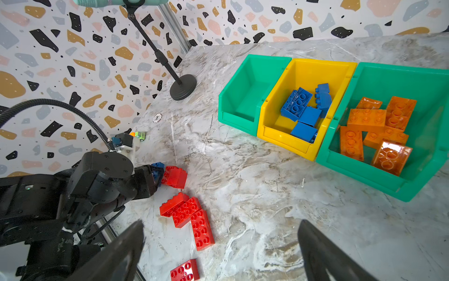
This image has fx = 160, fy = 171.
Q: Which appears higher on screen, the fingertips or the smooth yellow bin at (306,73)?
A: the smooth yellow bin at (306,73)
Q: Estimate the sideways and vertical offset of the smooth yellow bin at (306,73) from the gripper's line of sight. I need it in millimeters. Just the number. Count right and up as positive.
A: [187, 55]
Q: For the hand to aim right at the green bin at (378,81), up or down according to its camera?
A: up
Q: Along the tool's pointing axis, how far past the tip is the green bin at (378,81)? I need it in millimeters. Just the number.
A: 232
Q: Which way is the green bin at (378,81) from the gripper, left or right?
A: right
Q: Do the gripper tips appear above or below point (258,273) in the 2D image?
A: above
